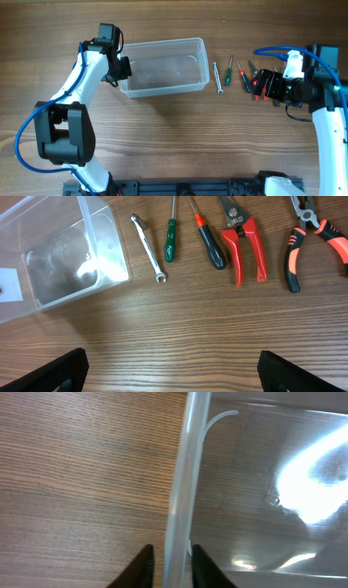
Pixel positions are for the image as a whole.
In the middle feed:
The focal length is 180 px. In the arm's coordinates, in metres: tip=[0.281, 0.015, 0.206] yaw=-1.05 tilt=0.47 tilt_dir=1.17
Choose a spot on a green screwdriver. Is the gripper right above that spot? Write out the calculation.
Green screwdriver: at (170, 244)
Where the gripper would land: (210, 306)
Offset right in the image ≈ -0.066 m
Offset up in the image ≈ 0.107 m
Image right, in the arm's axes = (cos(yaw), sin(yaw)) = (cos(-1.05), sin(-1.05)) = (0.498, -0.867)
Image up, in the arm's axes = (-sin(yaw), cos(yaw)) = (0.867, 0.498)
Move = offset right × image right + offset up × image up = -0.066 × (0.498, -0.867) + 0.107 × (0.867, 0.498) = (0.060, 0.111) m
New position = tip + move = (0.281, 0.015) + (0.060, 0.111) = (0.341, 0.126) m
Distance to move = √(0.060² + 0.111²) = 0.126 m
Lined up (within 0.02 m)? 0.126 ≥ 0.02, so no
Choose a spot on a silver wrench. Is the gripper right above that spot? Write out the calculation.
Silver wrench: at (147, 247)
Where the gripper would land: (210, 306)
Offset right in the image ≈ -0.111 m
Offset up in the image ≈ 0.104 m
Image right, in the arm's axes = (cos(yaw), sin(yaw)) = (cos(-1.05), sin(-1.05)) = (0.498, -0.867)
Image up, in the arm's axes = (-sin(yaw), cos(yaw)) = (0.867, 0.498)
Move = offset right × image right + offset up × image up = -0.111 × (0.498, -0.867) + 0.104 × (0.867, 0.498) = (0.035, 0.148) m
New position = tip + move = (0.281, 0.015) + (0.035, 0.148) = (0.316, 0.163) m
Distance to move = √(0.035² + 0.148²) = 0.152 m
Lined up (within 0.02 m)? 0.152 ≥ 0.02, so no
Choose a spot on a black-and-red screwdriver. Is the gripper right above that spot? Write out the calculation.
Black-and-red screwdriver: at (211, 242)
Where the gripper would land: (210, 306)
Offset right in the image ≈ 0.002 m
Offset up in the image ≈ 0.105 m
Image right, in the arm's axes = (cos(yaw), sin(yaw)) = (cos(-1.05), sin(-1.05)) = (0.498, -0.867)
Image up, in the arm's axes = (-sin(yaw), cos(yaw)) = (0.867, 0.498)
Move = offset right × image right + offset up × image up = 0.002 × (0.498, -0.867) + 0.105 × (0.867, 0.498) = (0.092, 0.051) m
New position = tip + move = (0.281, 0.015) + (0.092, 0.051) = (0.373, 0.066) m
Distance to move = √(0.092² + 0.051²) = 0.105 m
Lined up (within 0.02 m)? 0.105 ≥ 0.02, so no
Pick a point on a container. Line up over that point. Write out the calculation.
Container: at (112, 237)
Where the gripper would land: (210, 306)
Offset right in the image ≈ -0.186 m
Offset up in the image ≈ 0.128 m
Image right, in the arm's axes = (cos(yaw), sin(yaw)) = (cos(-1.05), sin(-1.05)) = (0.498, -0.867)
Image up, in the arm's axes = (-sin(yaw), cos(yaw)) = (0.867, 0.498)
Move = offset right × image right + offset up × image up = -0.186 × (0.498, -0.867) + 0.128 × (0.867, 0.498) = (0.018, 0.225) m
New position = tip + move = (0.281, 0.015) + (0.018, 0.225) = (0.299, 0.240) m
Distance to move = √(0.018² + 0.225²) = 0.226 m
Lined up before moving (within 0.02 m)? 0.226 ≥ 0.02, so no
